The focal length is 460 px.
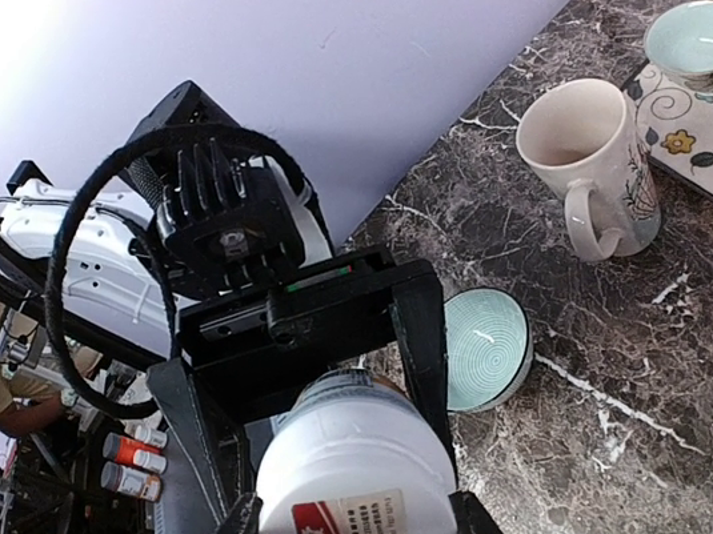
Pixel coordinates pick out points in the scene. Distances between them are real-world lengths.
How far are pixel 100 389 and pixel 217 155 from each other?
1335 mm

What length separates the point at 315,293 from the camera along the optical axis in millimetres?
183

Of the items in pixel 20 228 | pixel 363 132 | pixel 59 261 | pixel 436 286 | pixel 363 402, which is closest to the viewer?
pixel 363 402

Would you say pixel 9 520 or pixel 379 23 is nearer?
pixel 379 23

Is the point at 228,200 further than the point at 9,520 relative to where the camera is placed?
No

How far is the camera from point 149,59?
52.0 centimetres

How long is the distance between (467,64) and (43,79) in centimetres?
62.2

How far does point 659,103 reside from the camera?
0.386 m

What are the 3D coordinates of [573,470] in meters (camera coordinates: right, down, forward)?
(0.169, 0.156, 0.302)

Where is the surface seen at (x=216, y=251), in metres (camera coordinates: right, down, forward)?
(-0.042, -0.005, 0.132)

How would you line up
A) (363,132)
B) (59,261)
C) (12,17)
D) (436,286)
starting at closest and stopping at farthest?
(59,261)
(436,286)
(12,17)
(363,132)

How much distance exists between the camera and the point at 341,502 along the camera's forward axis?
73 mm

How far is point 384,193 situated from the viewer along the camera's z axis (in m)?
0.733

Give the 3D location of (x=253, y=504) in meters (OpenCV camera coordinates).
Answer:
(-0.021, 0.049, 0.084)

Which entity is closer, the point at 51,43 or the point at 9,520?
the point at 51,43

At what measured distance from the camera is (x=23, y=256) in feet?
1.181

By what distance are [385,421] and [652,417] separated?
29.2 cm

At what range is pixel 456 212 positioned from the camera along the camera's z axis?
54.9cm

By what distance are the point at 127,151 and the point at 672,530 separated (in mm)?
375

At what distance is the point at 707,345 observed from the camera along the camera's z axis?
10.68 inches

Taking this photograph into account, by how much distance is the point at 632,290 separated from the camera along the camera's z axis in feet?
1.116

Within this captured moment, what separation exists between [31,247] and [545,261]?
488 mm

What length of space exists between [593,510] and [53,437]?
389.3 cm
